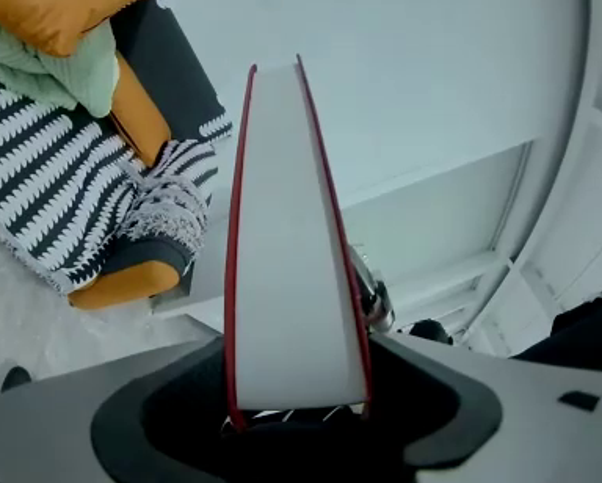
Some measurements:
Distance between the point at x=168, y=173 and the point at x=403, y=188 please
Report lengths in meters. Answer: Around 1.318 meters
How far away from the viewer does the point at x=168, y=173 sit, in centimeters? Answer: Around 62.0 centimeters
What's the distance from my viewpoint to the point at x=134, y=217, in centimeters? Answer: Around 50.5 centimeters
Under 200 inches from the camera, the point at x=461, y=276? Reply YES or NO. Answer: YES
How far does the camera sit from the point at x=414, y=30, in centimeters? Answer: Around 66.8 centimeters
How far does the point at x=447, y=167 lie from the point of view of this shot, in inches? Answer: Around 47.0 inches
